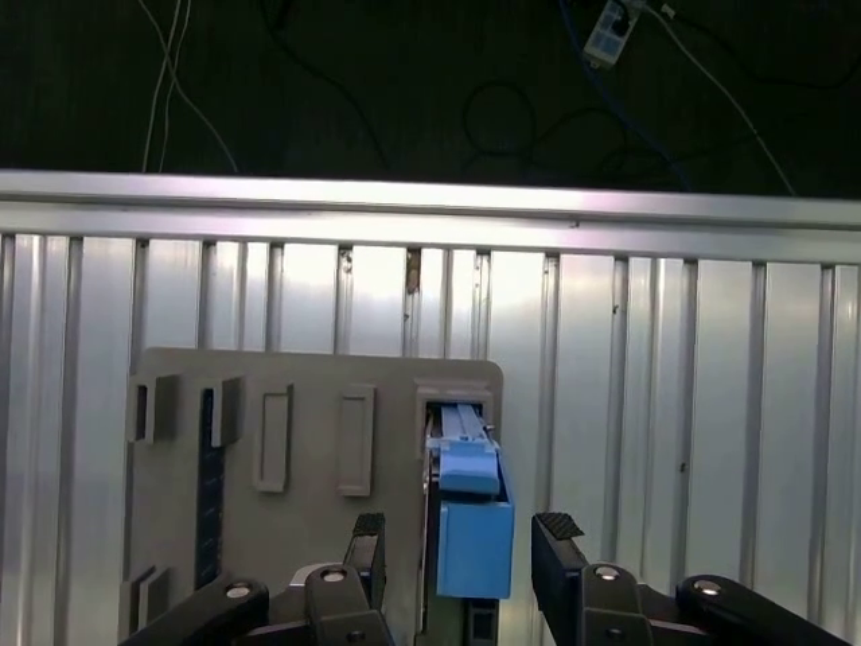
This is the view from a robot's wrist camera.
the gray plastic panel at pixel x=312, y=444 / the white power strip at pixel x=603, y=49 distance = 115.0 cm
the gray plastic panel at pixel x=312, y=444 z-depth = 30.0 cm
